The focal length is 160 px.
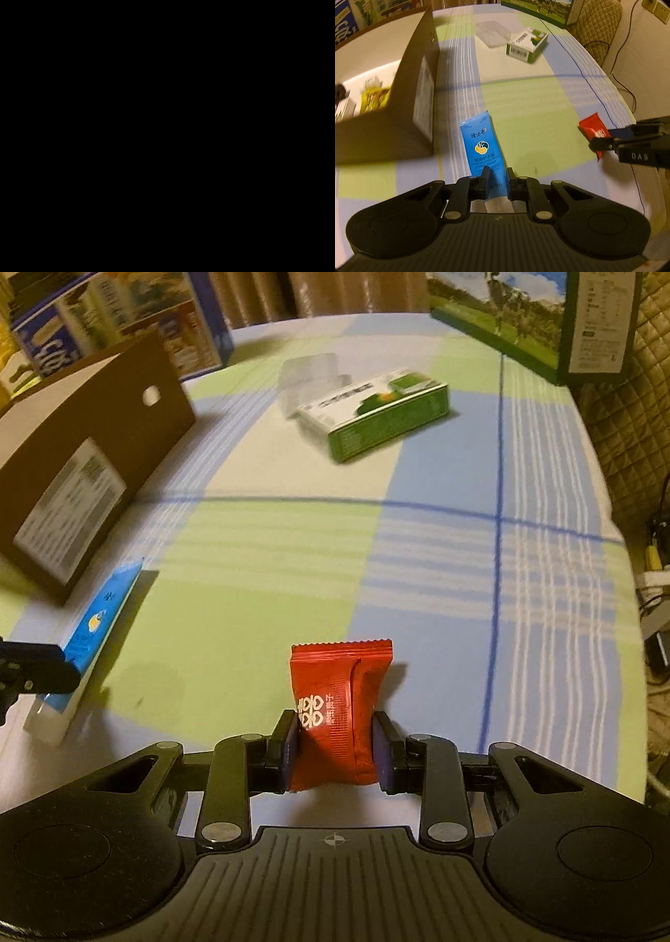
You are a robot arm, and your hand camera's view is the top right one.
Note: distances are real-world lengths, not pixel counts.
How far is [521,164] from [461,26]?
40.0cm

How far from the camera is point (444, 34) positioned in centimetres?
33.5

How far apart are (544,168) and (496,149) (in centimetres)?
7.0

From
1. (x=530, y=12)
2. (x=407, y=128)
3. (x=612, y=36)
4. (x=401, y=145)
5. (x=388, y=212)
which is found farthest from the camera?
(x=612, y=36)

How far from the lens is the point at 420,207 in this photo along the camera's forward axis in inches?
2.38

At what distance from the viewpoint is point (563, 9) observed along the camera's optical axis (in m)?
0.330

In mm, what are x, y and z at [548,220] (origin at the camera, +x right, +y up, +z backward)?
(21, -37, -56)

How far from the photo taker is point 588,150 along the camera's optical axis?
20.9cm

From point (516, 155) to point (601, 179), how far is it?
0.136m

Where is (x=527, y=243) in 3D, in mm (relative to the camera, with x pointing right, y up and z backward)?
(10, -39, -44)

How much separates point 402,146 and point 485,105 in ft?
0.447

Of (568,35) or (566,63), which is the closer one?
(566,63)

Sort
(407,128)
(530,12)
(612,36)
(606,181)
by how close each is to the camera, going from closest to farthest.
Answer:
1. (407,128)
2. (606,181)
3. (530,12)
4. (612,36)

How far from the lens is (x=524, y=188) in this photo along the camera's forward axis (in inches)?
3.72

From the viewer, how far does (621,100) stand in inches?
10.51

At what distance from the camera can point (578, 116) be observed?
0.238 metres

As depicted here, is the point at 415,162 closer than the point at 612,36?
Yes

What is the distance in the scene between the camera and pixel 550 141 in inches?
8.38

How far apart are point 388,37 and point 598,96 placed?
451 mm

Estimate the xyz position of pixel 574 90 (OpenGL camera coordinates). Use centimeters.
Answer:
(14.5, 8.1, -26.5)

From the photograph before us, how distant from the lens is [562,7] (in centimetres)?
32.4

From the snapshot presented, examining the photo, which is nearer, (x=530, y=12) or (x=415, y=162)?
(x=415, y=162)

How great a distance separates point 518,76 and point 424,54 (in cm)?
16.8
